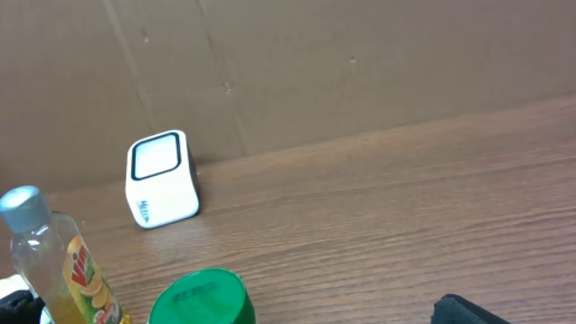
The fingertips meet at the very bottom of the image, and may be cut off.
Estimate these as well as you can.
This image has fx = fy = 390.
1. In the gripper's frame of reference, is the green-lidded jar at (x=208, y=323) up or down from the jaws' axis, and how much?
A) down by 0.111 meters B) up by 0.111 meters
A
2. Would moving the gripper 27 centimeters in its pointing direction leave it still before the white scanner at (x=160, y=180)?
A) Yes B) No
A
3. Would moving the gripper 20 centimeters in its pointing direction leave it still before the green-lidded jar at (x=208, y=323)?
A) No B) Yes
A
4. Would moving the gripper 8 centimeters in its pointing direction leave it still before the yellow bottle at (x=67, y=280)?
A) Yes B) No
A
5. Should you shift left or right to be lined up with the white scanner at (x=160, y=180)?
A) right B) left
B
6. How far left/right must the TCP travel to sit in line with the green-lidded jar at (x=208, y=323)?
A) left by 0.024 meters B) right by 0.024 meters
A
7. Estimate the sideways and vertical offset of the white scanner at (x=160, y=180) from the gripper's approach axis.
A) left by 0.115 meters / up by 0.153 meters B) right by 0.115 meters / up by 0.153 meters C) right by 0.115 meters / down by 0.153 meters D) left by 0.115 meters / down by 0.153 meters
D
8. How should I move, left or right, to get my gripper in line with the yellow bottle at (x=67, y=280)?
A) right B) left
B
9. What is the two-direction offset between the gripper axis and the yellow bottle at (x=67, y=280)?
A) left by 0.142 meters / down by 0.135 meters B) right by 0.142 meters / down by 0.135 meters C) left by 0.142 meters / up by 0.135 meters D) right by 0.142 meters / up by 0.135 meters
A
